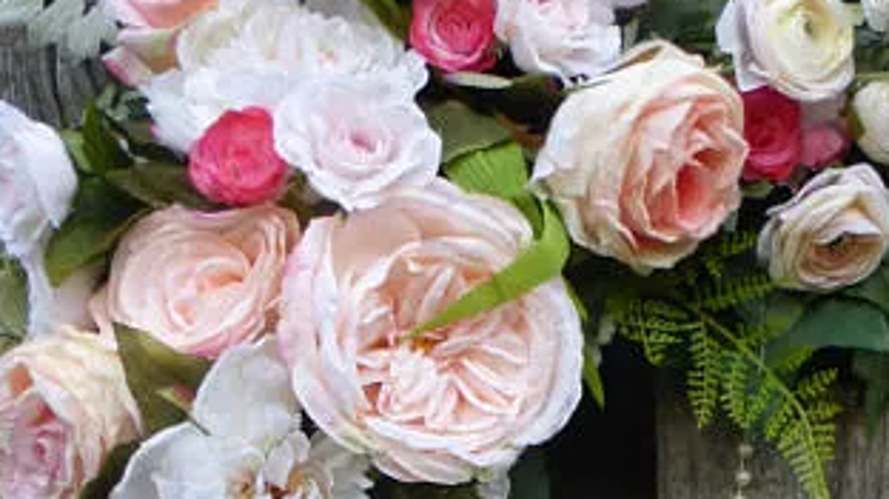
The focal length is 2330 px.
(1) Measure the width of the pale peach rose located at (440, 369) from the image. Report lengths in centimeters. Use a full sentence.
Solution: From the image, the width of the pale peach rose located at (440, 369) is estimated at 13.1 cm.
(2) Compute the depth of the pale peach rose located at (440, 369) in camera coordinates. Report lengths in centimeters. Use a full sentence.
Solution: From the lens, the pale peach rose located at (440, 369) is about 96.7 cm away.
